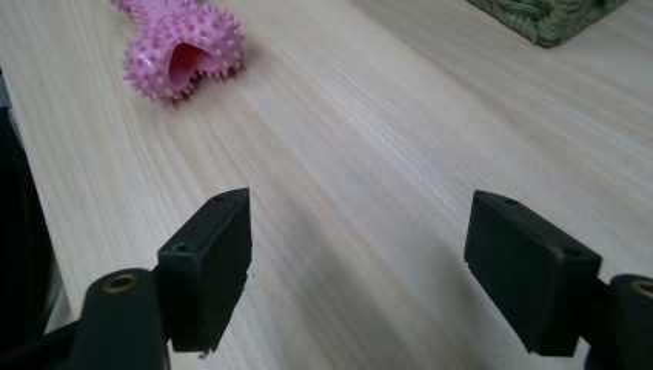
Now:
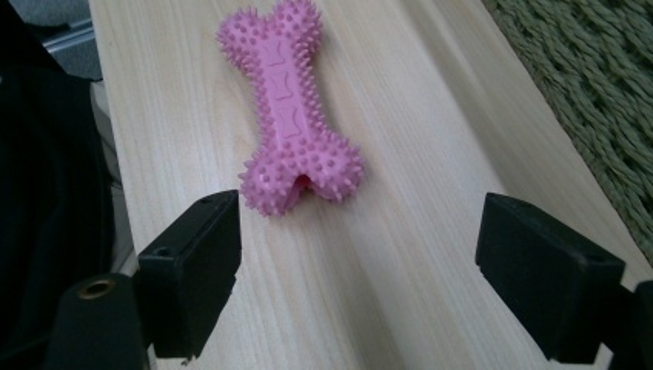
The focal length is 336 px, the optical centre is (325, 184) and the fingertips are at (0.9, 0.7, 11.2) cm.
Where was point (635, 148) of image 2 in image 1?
out of view
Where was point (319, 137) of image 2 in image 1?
[190, 11]
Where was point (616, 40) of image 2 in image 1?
out of view
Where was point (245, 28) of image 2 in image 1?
out of view
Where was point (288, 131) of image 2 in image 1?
[161, 14]
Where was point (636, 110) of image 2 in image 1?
out of view
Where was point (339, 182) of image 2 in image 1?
[223, 46]
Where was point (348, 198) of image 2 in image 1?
[239, 72]
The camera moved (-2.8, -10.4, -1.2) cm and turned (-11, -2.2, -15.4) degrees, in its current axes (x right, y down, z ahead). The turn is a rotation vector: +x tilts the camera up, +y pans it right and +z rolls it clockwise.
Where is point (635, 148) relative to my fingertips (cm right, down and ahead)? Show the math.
Match in image 1: out of view, so can't triangulate
Depth ≈ 13.7 cm
Right of the camera = (x − centre x) × depth / focal length = (635 − 325) × 13.7 / 336 = 12.6 cm
Down from the camera = (y − centre y) × depth / focal length = (148 − 184) × 13.7 / 336 = -1.5 cm
Offset = (right, down, depth) − fingertips = (12.6, -1.5, 13.7) − (0.9, 0.7, 11.2) = (11.7, -2.2, 2.5) cm
If I closed now, would that point be between the fingertips? no
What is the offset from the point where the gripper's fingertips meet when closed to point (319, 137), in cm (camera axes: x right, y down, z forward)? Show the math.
Match in image 1: (190, 11)
Lens distortion: small
Without the rotation = (190, 11) rotated by (11, 2.2, 15.4) degrees = (253, -111)
Disparity in y = -111 − 137 = -248 px
Pixels from centre = -111 − 184 = -295 px
Depth = (focal length × move down − pixels from centre × move ahead) / disparity = (336 × (-10.4) − (-295) × (-1.2)) / (-248) = (-3494.4 − 354) / (-248) = -3848.4 / (-248) = 15.5 cm
Right of the camera = (x − centre x) × depth / focal length = (319 − 325) × 15.5 / 336 = -0.3 cm
Down from the camera = (y − centre y) × depth / focal length = (137 − 184) × 15.5 / 336 = -2.2 cm
Offset = (right, down, depth) − fingertips = (-0.3, -2.2, 15.5) − (0.9, 0.7, 11.2) = (-1.2, -2.9, 4.3) cm
If I closed now, would that point be between the fingertips? no
